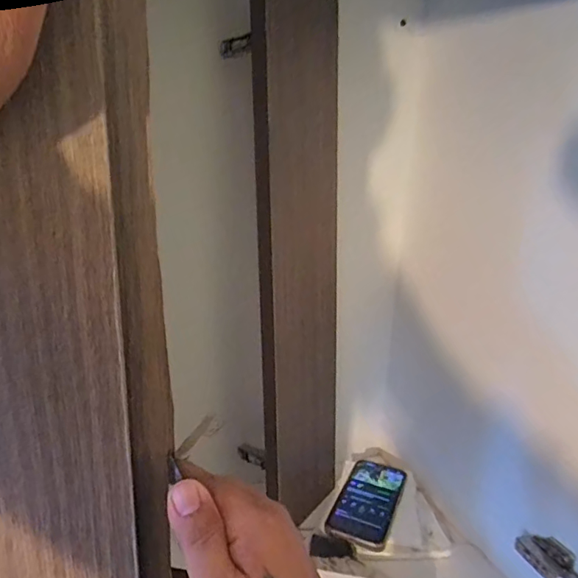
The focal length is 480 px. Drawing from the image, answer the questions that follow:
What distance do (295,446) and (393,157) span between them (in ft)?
1.440

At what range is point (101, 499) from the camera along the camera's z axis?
249 mm

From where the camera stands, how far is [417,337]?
0.723 metres

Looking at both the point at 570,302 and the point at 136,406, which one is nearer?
the point at 136,406

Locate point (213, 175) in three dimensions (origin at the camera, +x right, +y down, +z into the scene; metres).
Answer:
(-0.099, -0.148, 0.632)

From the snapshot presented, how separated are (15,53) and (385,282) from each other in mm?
656

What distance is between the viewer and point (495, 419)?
0.620 metres

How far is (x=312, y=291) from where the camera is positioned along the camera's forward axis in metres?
0.633

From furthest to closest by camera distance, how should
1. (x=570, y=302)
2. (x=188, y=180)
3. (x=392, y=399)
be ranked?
(x=392, y=399) → (x=188, y=180) → (x=570, y=302)

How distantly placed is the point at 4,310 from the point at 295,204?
0.404m

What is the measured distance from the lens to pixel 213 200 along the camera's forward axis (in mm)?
643

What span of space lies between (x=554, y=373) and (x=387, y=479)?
1.005 ft

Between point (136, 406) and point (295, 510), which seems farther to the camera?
point (295, 510)

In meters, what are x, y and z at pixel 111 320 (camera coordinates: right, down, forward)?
(-0.085, 0.015, 0.229)

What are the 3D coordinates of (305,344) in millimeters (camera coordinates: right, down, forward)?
(22, 73, 630)

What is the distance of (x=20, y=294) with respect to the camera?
0.209m

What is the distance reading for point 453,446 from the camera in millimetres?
690

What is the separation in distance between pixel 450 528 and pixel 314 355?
0.319 metres

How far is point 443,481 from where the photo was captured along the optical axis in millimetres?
708

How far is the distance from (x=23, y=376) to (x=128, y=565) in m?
0.128

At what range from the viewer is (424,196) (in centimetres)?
69.0

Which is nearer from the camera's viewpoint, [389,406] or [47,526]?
[47,526]

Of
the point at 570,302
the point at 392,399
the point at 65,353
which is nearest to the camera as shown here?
the point at 65,353
